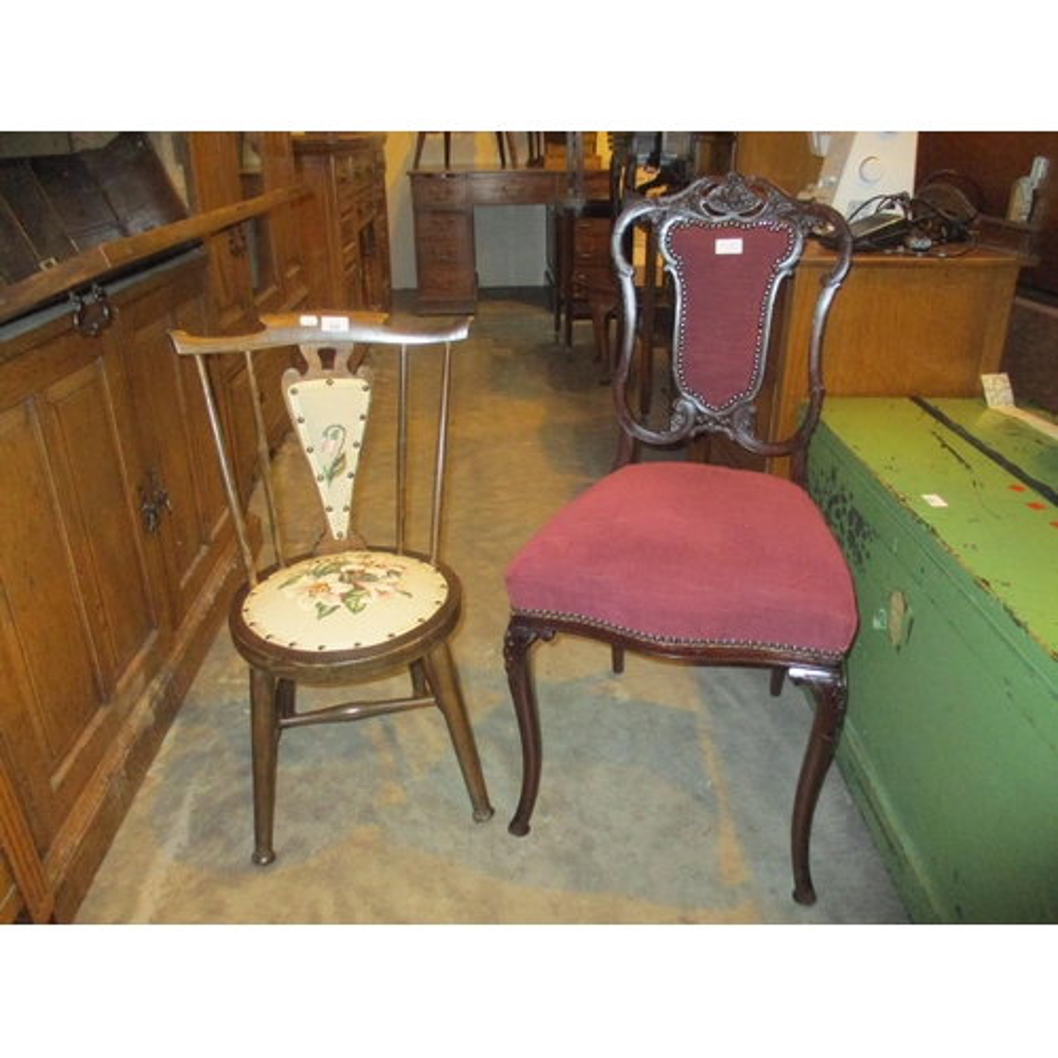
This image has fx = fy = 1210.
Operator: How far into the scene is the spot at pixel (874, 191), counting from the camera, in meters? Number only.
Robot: 2.2
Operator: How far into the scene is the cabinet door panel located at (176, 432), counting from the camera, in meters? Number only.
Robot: 2.1
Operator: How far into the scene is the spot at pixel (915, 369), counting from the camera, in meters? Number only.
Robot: 2.1
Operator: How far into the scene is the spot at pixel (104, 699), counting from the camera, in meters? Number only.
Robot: 1.8
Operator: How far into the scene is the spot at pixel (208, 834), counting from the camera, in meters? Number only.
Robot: 1.8
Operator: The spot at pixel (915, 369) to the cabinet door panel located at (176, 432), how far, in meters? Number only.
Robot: 1.3
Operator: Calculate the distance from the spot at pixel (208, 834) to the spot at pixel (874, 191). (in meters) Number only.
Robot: 1.6
